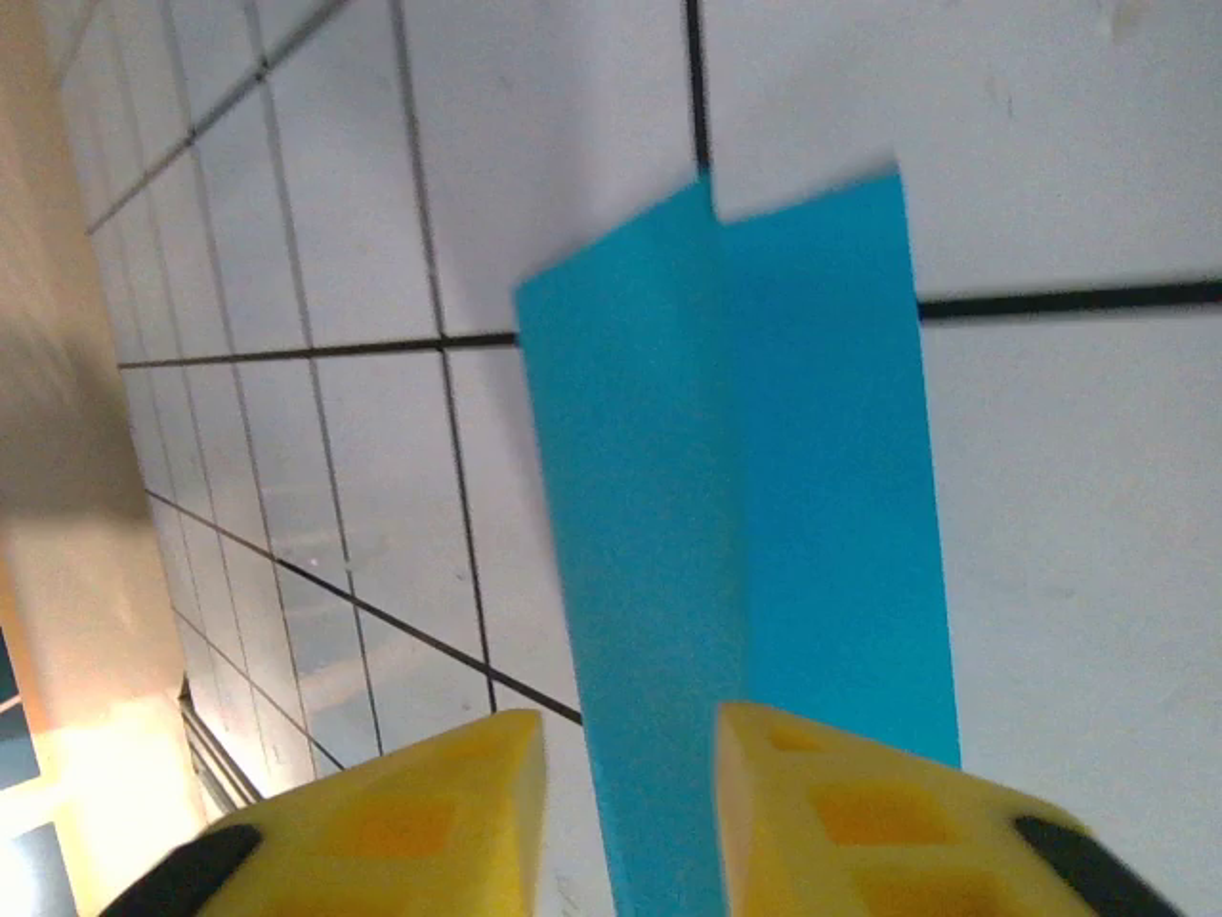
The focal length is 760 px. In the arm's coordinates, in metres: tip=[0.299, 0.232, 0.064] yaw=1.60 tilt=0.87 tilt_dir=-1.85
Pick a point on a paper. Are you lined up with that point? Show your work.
Paper: at (745, 478)
Spot straight below the gripper: (863, 616)
Gap right in the picture ≈ -0.024 m
Gap up in the picture ≈ 0.020 m
Picture right, in the arm's axes = (cos(yaw), sin(yaw)) = (cos(1.60), sin(1.60)) = (-0.029, 1.000)
Picture up, in the arm's axes = (-sin(yaw), cos(yaw)) = (-1.000, -0.029)
Move = gap right · picture right + gap up · picture up = -0.024 · (-0.029, 1.000) + 0.020 · (-1.000, -0.029) = (-0.019, -0.025) m
Goal = tip + move = (0.299, 0.232) + (-0.019, -0.025) = (0.280, 0.207) m
Length of the move = √((-0.019)² + (-0.025)²) = 0.031 m
Lined up (within 0.02 m)? 0.031 ≥ 0.02, so no
